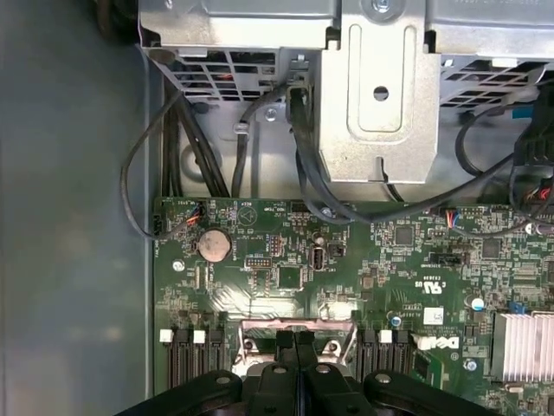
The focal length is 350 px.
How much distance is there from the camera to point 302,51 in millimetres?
140

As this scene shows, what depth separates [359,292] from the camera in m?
0.225

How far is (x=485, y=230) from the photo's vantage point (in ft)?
0.735

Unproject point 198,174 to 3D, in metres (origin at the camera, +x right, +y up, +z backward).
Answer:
(-0.052, 0.025, -0.235)

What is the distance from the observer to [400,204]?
0.221 m

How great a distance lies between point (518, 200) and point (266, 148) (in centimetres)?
16.7

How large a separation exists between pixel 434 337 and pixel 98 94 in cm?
24.2

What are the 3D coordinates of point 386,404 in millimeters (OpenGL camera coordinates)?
(34, -58, -103)

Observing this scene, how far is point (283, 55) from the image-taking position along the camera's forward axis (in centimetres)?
14.6

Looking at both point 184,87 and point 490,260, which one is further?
point 490,260

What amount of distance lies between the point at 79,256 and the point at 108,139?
5.8cm

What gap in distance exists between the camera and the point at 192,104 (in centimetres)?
22.8

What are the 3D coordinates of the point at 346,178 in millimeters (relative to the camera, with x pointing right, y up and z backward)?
(29, 14, -139)

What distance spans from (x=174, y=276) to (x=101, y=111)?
0.112m

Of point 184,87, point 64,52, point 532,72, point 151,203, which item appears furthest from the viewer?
point 151,203

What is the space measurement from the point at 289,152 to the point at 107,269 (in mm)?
133

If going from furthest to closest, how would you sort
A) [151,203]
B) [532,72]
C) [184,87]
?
[151,203] > [184,87] > [532,72]

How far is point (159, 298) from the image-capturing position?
0.224m

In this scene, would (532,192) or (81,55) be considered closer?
(81,55)

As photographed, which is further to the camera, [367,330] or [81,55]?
[367,330]

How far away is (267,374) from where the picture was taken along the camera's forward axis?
0.111 meters

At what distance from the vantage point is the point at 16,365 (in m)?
0.106

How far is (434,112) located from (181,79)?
0.410 ft
